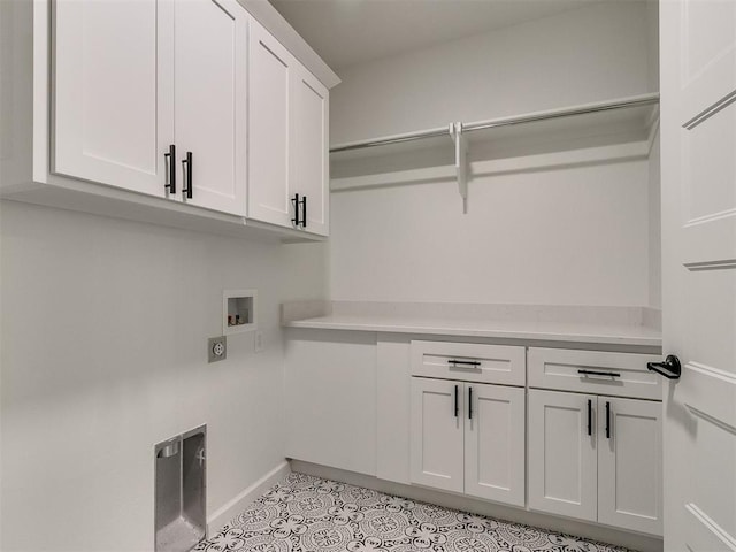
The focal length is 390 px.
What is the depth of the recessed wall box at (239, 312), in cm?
204.1
